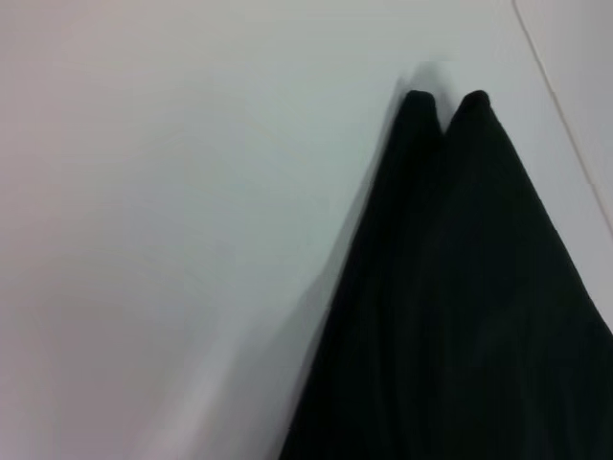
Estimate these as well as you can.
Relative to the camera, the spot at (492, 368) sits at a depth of 27.1cm.
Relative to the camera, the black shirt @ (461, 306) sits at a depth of 25.5cm.
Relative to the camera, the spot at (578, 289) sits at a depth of 35.3cm.
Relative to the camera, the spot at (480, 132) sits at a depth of 26.3cm.
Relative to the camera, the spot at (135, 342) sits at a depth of 15.1cm.
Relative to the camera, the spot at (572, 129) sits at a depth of 40.1cm.
